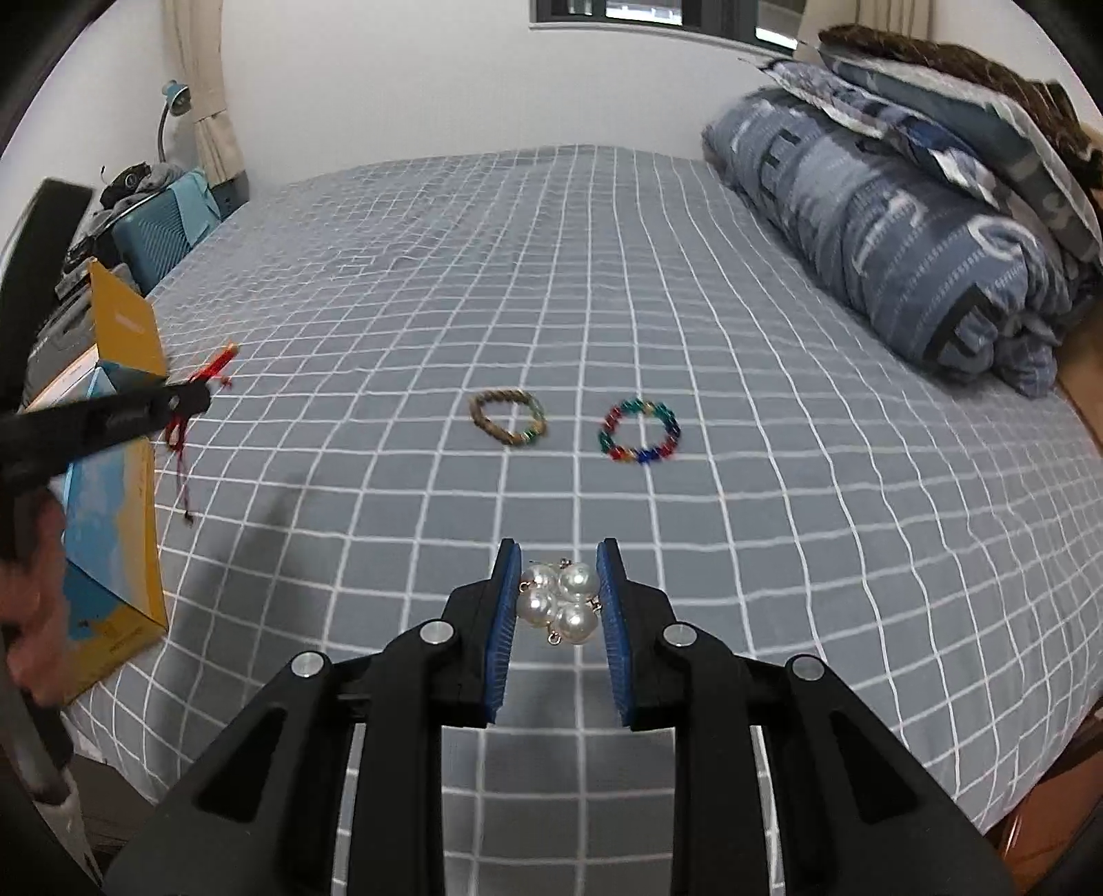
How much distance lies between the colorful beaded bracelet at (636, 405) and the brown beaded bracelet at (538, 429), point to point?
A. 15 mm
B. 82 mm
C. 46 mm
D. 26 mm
B
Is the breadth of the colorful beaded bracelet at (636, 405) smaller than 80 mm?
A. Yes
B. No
A
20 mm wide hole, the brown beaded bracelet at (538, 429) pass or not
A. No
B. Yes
A
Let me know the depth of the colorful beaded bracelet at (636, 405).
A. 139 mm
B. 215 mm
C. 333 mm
C
